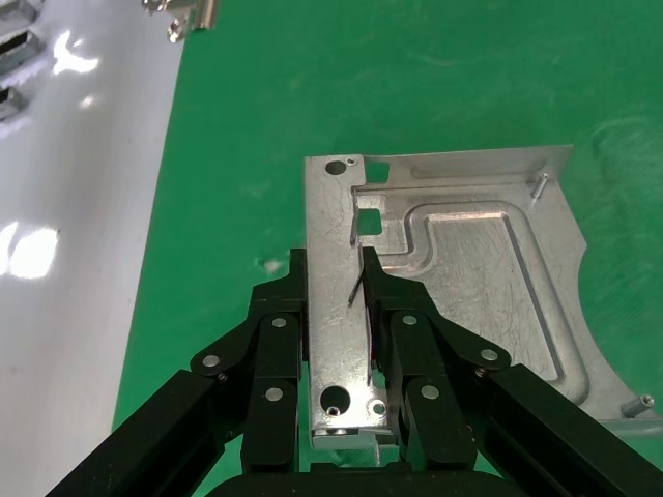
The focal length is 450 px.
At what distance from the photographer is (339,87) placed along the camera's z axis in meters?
0.256

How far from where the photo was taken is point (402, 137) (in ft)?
0.765

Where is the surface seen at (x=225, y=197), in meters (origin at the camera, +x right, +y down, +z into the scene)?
(-0.059, -0.028, 0.248)

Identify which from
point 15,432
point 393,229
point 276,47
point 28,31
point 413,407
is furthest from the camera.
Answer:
point 28,31

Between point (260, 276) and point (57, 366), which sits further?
point (57, 366)

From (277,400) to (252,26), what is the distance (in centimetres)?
27.0

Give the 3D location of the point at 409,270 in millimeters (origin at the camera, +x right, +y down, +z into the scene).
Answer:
(31, 9, 183)

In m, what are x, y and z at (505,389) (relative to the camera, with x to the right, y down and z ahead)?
(0.037, 0.030, 0.098)

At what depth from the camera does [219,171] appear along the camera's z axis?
10.07 inches

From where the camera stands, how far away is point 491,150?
186mm

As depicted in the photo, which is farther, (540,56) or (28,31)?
(28,31)

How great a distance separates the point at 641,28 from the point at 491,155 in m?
0.111

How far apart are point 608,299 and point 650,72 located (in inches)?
4.34

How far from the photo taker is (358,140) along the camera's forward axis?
9.43 inches

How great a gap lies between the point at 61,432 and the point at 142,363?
198 millimetres

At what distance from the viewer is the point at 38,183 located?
0.445 meters

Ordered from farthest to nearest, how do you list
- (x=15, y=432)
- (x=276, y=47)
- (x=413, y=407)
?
(x=15, y=432), (x=276, y=47), (x=413, y=407)

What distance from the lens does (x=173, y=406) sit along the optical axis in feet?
0.304

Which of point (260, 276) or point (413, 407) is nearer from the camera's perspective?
point (413, 407)

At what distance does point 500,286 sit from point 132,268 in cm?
31.1

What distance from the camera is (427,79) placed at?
0.243m

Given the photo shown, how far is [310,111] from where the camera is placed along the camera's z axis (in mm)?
255

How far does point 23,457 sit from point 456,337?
0.401 meters
